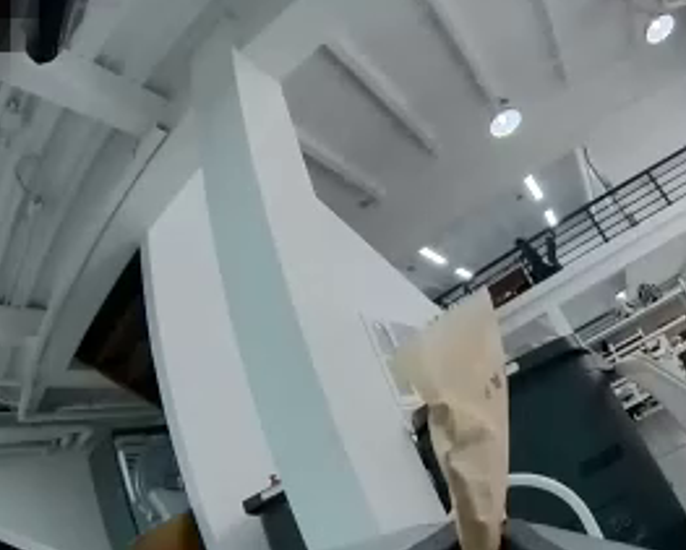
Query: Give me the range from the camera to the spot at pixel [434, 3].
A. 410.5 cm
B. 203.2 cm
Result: A. 410.5 cm
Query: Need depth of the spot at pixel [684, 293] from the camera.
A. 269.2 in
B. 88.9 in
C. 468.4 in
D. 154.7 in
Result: D. 154.7 in
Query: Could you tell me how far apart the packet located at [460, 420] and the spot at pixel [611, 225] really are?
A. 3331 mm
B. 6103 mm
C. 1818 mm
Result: B. 6103 mm
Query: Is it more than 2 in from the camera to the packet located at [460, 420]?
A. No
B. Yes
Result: B. Yes
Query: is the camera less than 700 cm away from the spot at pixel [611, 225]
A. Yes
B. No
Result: A. Yes
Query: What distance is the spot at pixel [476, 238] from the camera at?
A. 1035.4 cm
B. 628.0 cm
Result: B. 628.0 cm
